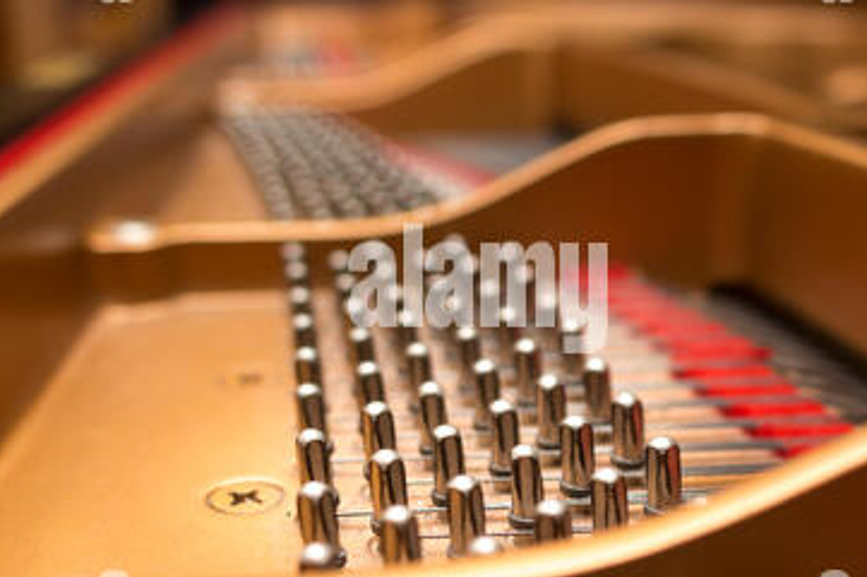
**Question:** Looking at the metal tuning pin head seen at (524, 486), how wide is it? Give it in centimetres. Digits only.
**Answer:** 0.8

